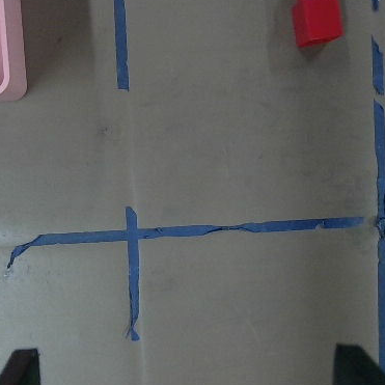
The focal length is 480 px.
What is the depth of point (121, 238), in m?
0.452
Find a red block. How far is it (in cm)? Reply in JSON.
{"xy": [316, 11], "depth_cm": 41.3}
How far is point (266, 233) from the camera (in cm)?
45.6
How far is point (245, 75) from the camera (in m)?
0.446
